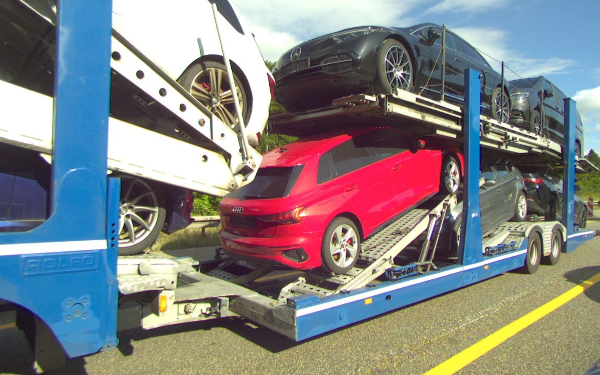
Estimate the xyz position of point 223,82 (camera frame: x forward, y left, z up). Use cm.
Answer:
(319, 63, 83)

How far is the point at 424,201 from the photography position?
19.8 ft

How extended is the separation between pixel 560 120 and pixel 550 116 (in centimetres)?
163

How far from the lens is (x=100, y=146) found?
2.21m

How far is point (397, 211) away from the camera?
16.9 feet

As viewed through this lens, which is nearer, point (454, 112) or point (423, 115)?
point (423, 115)

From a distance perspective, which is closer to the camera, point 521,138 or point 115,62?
point 115,62

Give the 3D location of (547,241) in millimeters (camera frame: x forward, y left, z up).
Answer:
(7802, -4750, -1004)

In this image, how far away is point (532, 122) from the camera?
8.39m

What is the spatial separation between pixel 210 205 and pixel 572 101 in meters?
9.15

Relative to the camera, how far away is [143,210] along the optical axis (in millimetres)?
2739

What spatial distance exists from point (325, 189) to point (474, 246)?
2.59 m

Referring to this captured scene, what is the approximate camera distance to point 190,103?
9.21ft

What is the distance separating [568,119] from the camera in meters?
9.00

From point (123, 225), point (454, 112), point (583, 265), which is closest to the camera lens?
point (123, 225)

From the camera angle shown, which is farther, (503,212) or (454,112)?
(503,212)

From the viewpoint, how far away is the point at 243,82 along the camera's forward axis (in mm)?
3125

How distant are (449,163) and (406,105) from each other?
1682 mm

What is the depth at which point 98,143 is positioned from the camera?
7.22ft

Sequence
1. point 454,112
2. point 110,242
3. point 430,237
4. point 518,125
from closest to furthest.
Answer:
point 110,242 → point 454,112 → point 430,237 → point 518,125

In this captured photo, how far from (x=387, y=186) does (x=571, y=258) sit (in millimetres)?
6348

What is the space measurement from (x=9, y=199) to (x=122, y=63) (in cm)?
102

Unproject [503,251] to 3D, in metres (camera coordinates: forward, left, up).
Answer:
(6.45, -3.25, -0.98)
